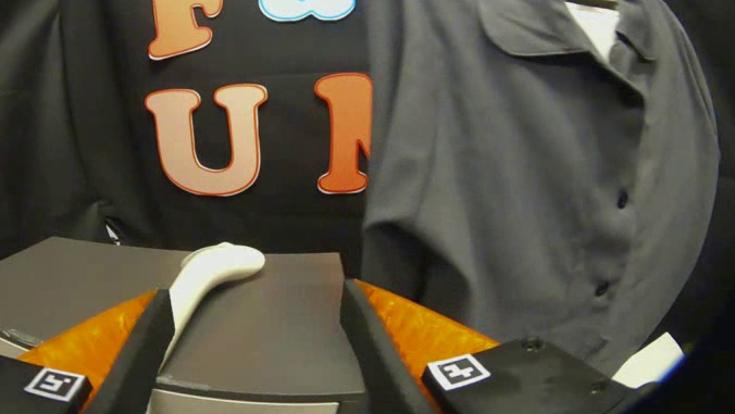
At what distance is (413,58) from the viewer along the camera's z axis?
9.31 inches

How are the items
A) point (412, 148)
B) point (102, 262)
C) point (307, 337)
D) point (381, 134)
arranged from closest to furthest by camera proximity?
1. point (412, 148)
2. point (381, 134)
3. point (307, 337)
4. point (102, 262)

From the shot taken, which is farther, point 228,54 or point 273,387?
point 228,54

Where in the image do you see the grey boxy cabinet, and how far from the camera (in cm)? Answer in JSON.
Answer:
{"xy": [260, 318], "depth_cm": 36.1}

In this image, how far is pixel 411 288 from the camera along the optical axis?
0.888 ft

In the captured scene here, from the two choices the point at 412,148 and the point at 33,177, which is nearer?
the point at 412,148

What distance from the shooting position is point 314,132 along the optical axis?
0.888 meters

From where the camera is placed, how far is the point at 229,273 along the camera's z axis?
1.361 ft

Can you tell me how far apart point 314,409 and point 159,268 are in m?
0.327

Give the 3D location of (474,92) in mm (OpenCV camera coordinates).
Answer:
(84, -90, 245)

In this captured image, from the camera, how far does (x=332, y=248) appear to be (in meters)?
1.009

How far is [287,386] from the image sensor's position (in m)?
0.263

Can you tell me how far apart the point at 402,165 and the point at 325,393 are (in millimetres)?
214

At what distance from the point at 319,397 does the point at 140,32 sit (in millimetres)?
1049

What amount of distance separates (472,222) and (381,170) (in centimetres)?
8.2

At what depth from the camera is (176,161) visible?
873mm

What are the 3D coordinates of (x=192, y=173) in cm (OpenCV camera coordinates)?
(-47.6, -9.9, 89.1)

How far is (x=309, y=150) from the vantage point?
90.4 cm
